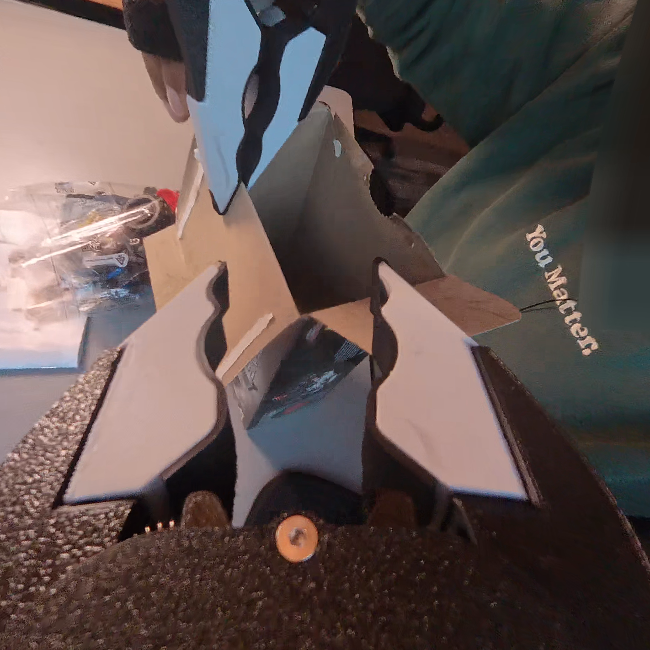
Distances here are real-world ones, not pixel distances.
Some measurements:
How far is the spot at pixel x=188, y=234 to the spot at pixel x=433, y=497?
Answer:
about 24 centimeters
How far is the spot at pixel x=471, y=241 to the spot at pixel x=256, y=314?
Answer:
about 32 centimeters
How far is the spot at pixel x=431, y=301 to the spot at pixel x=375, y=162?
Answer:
about 175 centimeters
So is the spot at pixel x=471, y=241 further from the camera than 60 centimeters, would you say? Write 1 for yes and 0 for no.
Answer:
0
